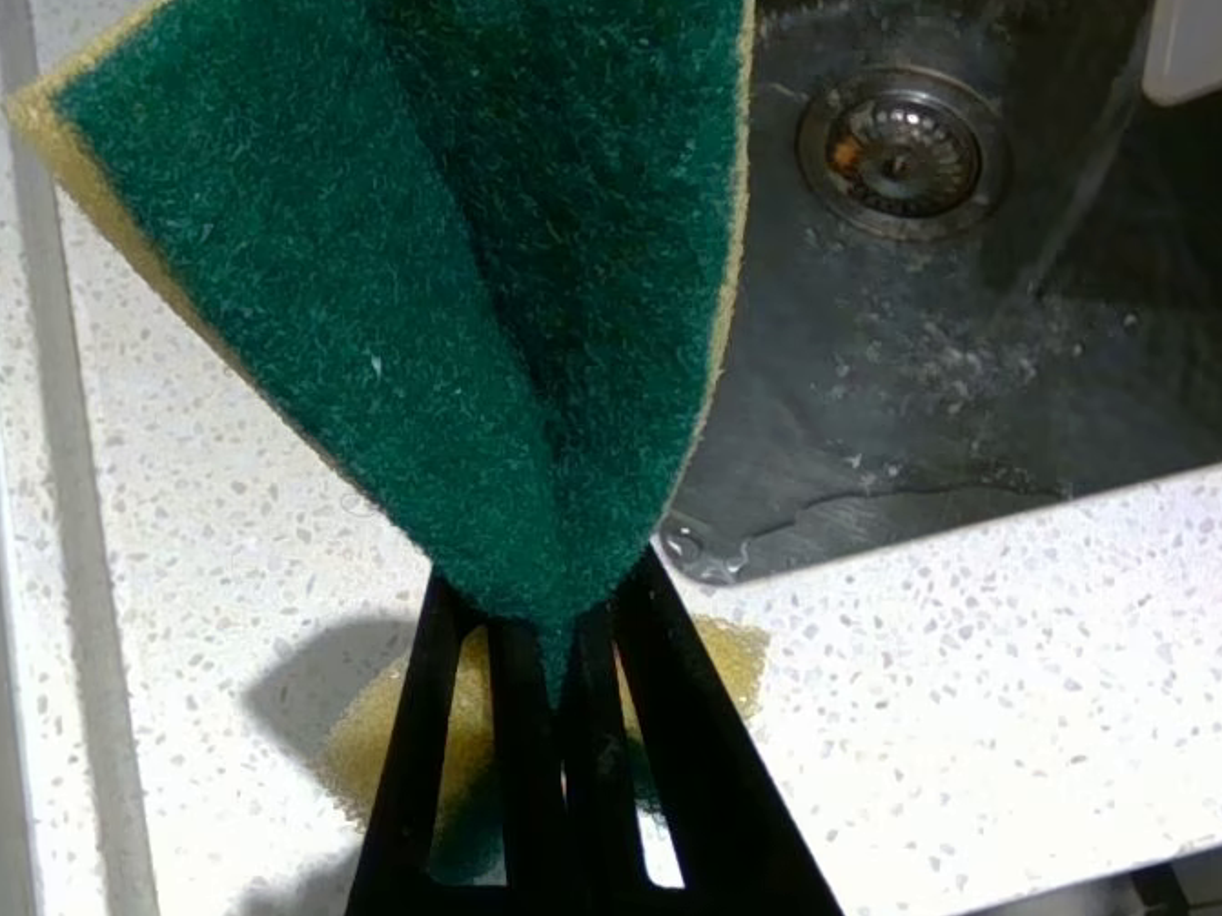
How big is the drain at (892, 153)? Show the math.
True span ≈ 11.4 cm
Edges: (798, 153), (1004, 153)
Span in the image = 1004 − 798 = 206 px
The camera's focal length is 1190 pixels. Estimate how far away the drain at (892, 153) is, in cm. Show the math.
Depth = focal length × true span / span in the image = 1190 × 11.4 / 206 = 65.9 cm
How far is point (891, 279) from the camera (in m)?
0.630
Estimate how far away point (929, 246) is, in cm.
63.7
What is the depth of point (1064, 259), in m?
0.631
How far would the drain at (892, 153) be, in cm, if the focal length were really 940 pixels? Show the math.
Depth = focal length × true span / span in the image = 940 × 11.4 / 206 = 52.0 cm
